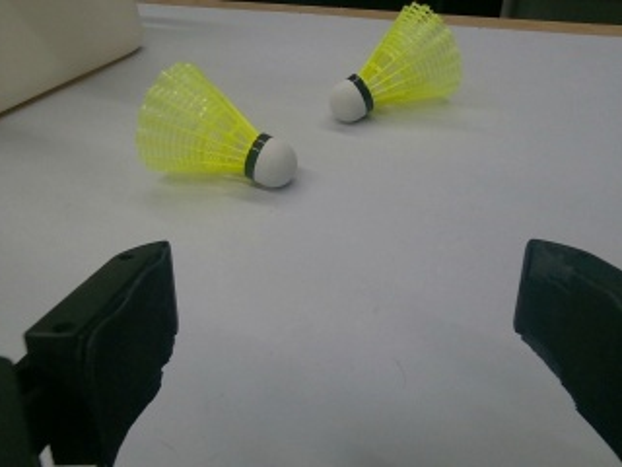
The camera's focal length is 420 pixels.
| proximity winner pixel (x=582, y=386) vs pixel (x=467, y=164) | Pixel (x=582, y=386). |
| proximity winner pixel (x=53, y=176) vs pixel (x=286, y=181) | Pixel (x=286, y=181). |
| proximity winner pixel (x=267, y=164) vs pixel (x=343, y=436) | Pixel (x=343, y=436). |
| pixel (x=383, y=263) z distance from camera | 18.9 cm. |
